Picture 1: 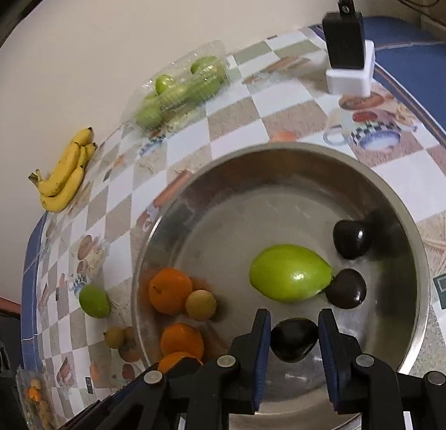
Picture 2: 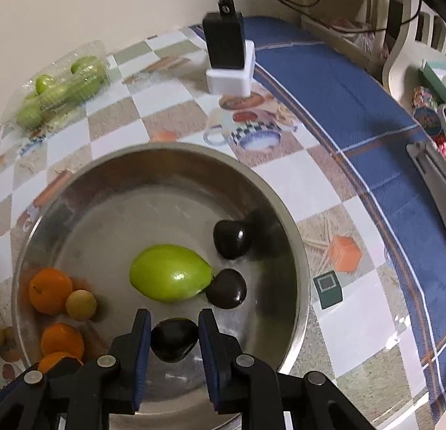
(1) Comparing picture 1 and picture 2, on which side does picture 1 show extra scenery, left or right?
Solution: Left
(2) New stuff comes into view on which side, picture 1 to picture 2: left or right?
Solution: Right
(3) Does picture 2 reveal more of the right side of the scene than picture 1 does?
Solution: Yes
